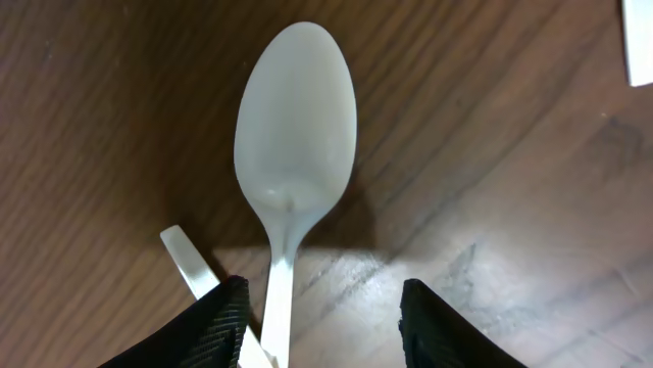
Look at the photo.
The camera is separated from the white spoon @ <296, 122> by 10.4 cm.
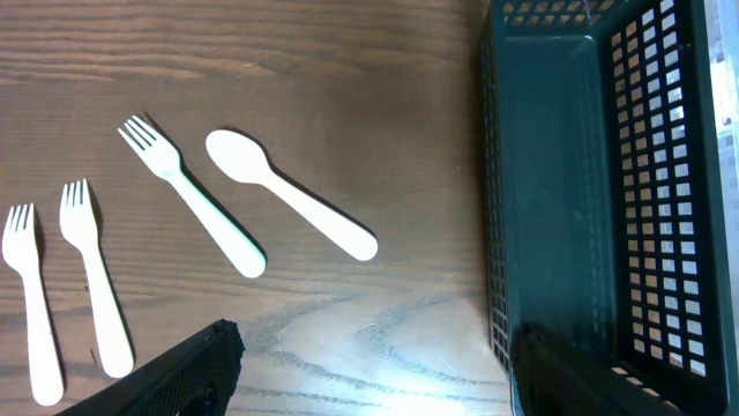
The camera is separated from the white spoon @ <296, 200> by 30.2 cm.
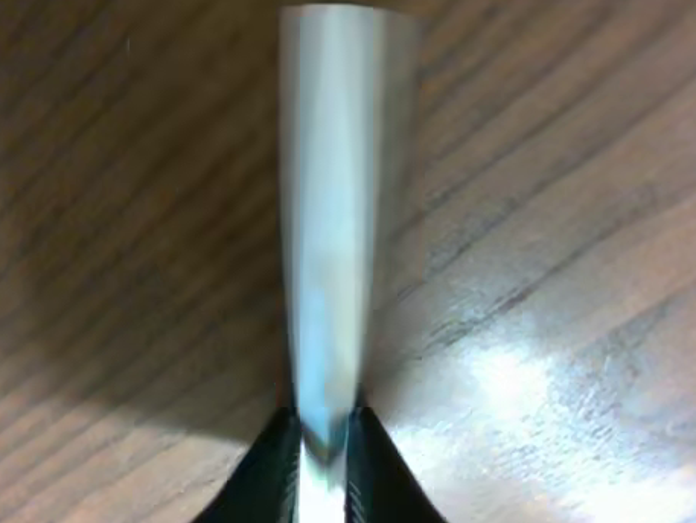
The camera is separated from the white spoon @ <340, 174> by 7.8 cm.
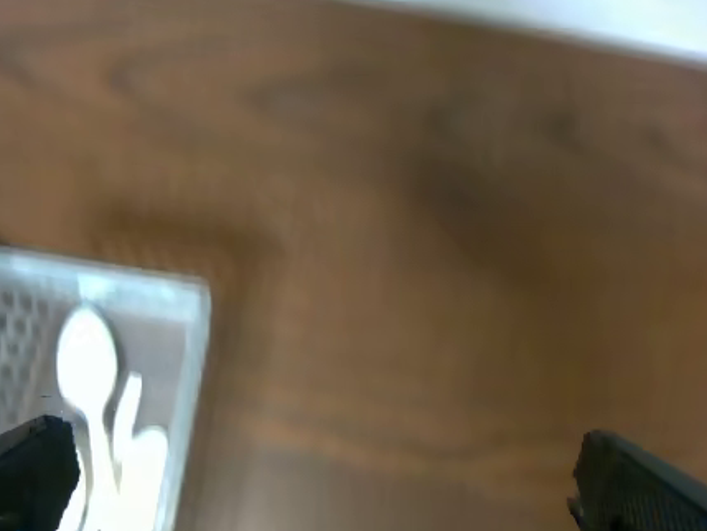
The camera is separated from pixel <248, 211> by 37.6 cm.
